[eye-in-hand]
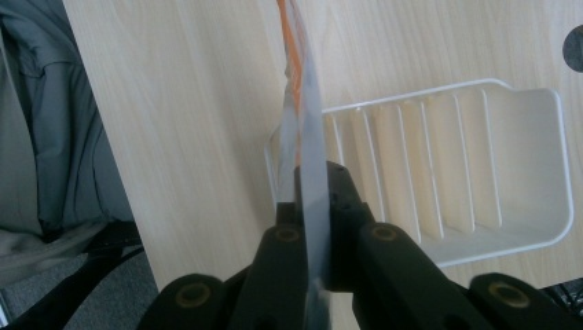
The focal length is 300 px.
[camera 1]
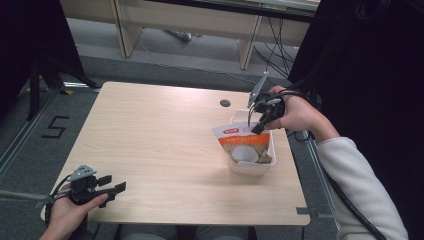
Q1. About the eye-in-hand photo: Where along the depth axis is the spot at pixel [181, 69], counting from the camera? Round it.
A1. Around 12 inches

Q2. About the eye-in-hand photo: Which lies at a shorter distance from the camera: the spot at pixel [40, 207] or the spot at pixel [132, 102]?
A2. The spot at pixel [132, 102]

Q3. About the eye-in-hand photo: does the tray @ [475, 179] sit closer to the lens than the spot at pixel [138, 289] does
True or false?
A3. True

